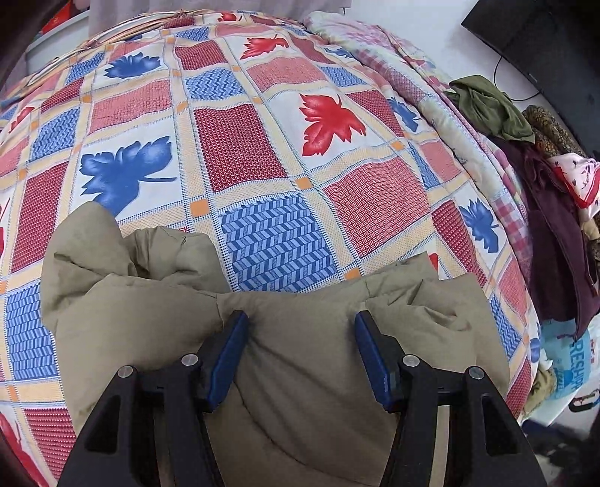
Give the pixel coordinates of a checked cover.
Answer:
[263, 131]

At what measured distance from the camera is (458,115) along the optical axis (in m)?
0.386

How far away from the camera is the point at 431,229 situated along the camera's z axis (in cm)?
25.3

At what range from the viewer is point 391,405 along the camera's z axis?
2.46 inches

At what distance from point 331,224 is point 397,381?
7.29 inches

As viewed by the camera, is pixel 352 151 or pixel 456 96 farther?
pixel 456 96

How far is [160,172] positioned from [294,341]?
0.220 m

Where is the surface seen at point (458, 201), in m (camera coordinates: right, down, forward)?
(0.291, -0.101, 0.352)

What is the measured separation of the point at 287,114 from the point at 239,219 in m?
0.192

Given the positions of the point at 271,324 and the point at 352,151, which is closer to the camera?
the point at 271,324

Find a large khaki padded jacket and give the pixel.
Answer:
(150, 307)

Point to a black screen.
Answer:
(544,38)

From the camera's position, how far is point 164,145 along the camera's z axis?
0.220 meters

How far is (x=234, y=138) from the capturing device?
255mm

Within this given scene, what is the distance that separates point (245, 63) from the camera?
32.4 cm

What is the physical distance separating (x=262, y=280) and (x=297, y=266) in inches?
1.36

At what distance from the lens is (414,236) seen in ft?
0.804

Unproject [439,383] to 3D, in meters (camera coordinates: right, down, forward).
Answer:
(0.051, 0.047, 0.066)

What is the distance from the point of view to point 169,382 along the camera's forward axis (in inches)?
2.41

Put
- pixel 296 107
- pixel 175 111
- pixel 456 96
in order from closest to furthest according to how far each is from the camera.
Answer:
pixel 175 111, pixel 296 107, pixel 456 96
